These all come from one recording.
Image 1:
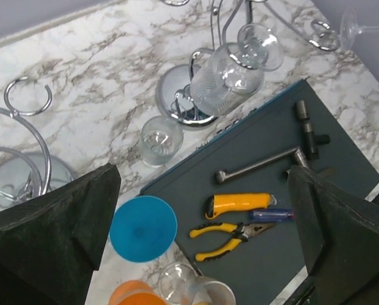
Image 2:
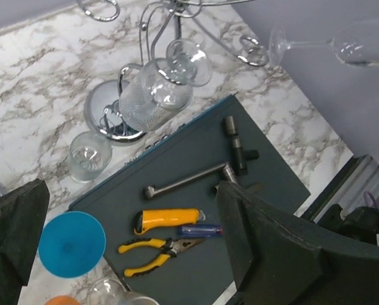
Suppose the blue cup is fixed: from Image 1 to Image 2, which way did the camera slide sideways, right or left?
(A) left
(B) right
(B)
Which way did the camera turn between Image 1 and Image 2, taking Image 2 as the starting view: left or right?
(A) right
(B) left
(B)
